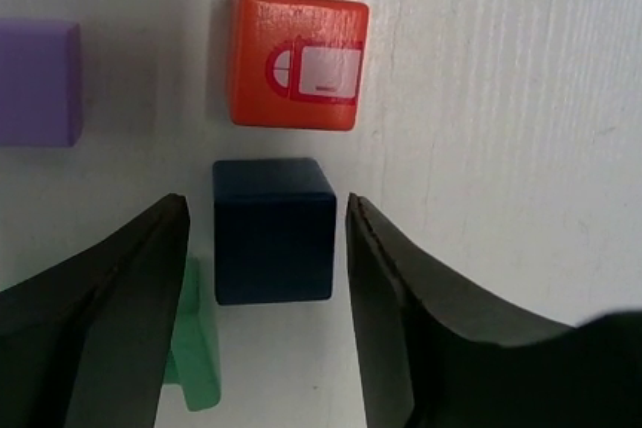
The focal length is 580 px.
(1) right or left: where does the dark blue block at <275, 204> have to go to get to the purple cube at <11, 70>?
Solution: left
(2) Considering the gripper fingers open to 7 centimeters, is the dark blue block at <275, 204> narrow enough to fit between them? True or false?
Solution: true
